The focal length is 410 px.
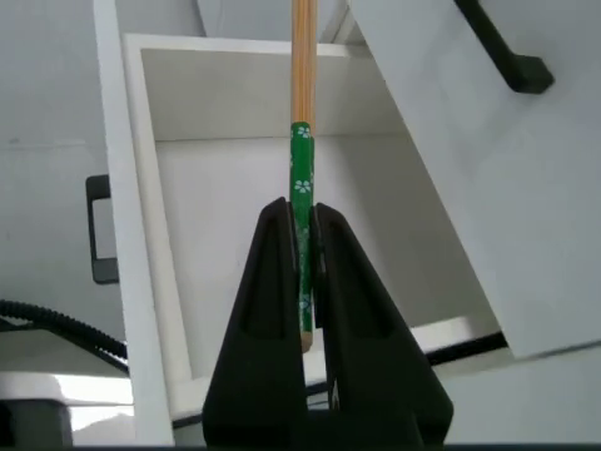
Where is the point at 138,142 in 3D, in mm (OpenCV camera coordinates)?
(-137, -70, 340)

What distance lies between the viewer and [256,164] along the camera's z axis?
1.670 ft

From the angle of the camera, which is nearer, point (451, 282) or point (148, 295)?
point (148, 295)

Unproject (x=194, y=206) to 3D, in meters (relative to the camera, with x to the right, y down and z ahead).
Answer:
(-0.120, -0.021, 0.458)

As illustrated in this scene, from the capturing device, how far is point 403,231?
520 millimetres

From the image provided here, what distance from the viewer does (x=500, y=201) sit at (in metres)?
0.27

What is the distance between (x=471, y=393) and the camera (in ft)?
1.03

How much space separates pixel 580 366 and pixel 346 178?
0.34 meters

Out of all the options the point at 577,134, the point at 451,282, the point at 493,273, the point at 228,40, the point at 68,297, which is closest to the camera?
the point at 577,134

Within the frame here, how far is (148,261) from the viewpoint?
0.28m

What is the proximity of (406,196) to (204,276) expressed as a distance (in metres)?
0.28

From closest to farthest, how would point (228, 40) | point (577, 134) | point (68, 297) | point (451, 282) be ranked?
point (577, 134) → point (228, 40) → point (451, 282) → point (68, 297)

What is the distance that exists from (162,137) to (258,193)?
0.13 metres

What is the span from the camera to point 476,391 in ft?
1.01

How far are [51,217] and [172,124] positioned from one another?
1.518 ft

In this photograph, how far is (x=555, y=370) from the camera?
0.825ft

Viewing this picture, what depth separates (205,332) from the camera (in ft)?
1.30

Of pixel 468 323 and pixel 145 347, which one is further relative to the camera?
pixel 468 323

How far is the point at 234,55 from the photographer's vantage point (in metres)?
0.40

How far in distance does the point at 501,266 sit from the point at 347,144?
322 millimetres

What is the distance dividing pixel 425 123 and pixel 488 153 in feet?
0.22

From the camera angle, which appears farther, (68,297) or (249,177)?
(68,297)

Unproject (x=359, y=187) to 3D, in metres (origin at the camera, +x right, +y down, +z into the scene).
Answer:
(0.076, -0.049, 0.534)
